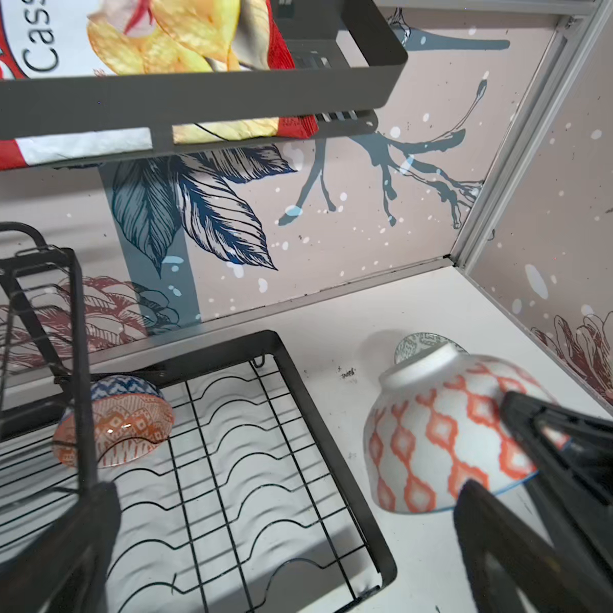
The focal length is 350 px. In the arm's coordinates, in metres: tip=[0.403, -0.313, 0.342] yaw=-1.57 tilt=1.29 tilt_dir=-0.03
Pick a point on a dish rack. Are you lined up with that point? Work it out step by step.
Dish rack: pixel (26, 550)
Where the gripper would land if it went straight down: below the picture
Error right in the picture ≈ -0.053 m
Error up in the picture ≈ -0.015 m, ignoring height (the point only appears above the landing spot because of the viewpoint)
Picture right, in the arm's axes = (cos(yaw), sin(yaw)) = (cos(-1.57), sin(-1.57)) = (0.001, -1.000)
Picture up, in the arm's axes = (-sin(yaw), cos(yaw)) = (1.000, 0.001)
Move = error right × picture right + error up × picture up = -0.053 × (0.001, -1.000) + (-0.015) × (1.000, 0.001) = (-0.015, 0.053) m
Target = tip + move = (0.403, -0.313) + (-0.015, 0.053) = (0.388, -0.260) m
Distance to move = √((-0.015)² + 0.053²) = 0.055 m
Lined up (within 0.02 m)? 0.055 ≥ 0.02, so no
